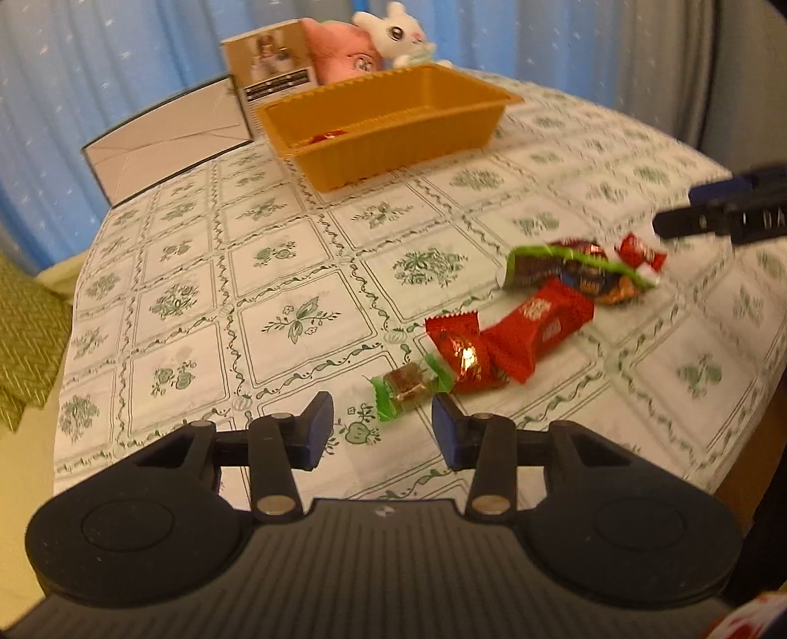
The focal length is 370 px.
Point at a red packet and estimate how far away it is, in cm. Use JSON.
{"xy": [455, 335], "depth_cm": 19.3}
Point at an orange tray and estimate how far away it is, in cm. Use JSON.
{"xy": [386, 134], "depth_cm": 32.2}
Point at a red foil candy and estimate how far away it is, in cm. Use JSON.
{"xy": [556, 311], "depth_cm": 18.2}
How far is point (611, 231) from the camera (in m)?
0.26
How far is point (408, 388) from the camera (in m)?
0.18
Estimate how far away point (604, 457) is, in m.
0.07
